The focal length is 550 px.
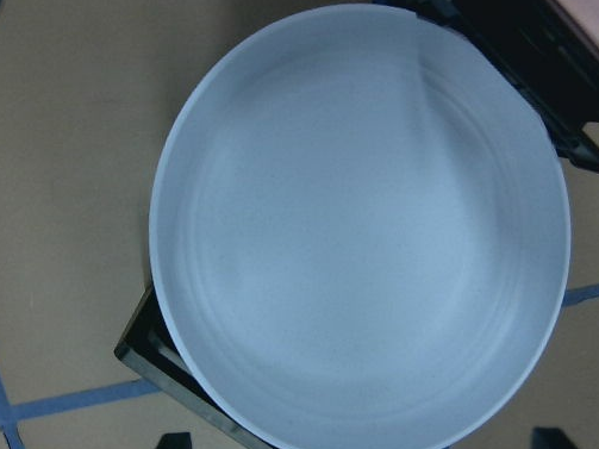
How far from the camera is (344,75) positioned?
0.857 feet

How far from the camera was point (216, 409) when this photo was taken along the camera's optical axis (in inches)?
9.21

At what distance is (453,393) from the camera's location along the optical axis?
26.9 centimetres

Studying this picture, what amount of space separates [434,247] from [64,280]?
0.19m

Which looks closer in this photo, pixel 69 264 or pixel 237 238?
pixel 237 238

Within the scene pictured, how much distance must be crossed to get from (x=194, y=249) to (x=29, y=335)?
0.12 meters

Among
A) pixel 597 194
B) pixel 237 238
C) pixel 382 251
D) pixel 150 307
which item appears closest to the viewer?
pixel 150 307

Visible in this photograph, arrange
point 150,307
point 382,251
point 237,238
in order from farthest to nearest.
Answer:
point 382,251 > point 237,238 > point 150,307

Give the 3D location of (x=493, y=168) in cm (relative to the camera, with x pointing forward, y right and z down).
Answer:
(27.9, 9.9, -2.8)

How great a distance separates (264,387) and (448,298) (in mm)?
107

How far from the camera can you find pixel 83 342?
0.30m

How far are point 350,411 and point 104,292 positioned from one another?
14.3 cm

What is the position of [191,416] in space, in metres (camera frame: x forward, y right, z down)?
(0.315, -0.062, 0.110)

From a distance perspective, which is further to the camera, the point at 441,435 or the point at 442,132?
the point at 442,132

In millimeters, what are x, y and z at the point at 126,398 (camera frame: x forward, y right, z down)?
(308, -97, 97)

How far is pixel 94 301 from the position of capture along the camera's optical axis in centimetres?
29.5

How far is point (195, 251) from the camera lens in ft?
0.80

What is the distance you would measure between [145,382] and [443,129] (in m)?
0.21

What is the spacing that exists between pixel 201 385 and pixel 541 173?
0.614ft

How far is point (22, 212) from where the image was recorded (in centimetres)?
28.2

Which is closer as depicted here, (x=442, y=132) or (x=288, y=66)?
(x=288, y=66)

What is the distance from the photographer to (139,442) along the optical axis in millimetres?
315

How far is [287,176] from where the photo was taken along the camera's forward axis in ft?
0.88
